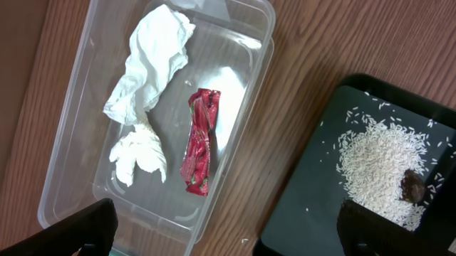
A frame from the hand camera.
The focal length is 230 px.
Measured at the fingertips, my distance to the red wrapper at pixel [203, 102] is 0.22 m.
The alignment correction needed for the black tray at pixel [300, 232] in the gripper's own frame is 0.10 m right and 0.20 m down.
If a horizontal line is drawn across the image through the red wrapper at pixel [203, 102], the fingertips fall below it.
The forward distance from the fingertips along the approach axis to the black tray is 0.16 m.
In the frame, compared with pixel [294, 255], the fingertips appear higher.
